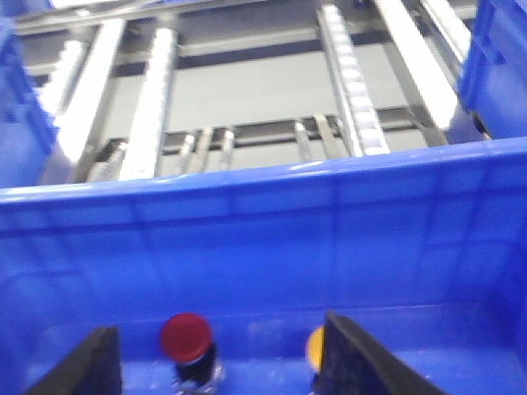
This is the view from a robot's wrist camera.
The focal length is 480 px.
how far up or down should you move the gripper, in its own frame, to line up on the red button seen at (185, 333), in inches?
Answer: 4.9 down
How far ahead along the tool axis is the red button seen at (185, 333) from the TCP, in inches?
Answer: 7.8
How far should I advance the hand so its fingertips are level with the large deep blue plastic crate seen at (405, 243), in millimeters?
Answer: 232
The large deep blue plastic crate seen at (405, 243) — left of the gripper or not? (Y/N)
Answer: N
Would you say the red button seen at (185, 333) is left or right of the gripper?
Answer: left
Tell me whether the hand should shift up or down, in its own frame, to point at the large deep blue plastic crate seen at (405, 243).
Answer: down
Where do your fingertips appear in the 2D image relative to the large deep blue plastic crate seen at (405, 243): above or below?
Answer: below
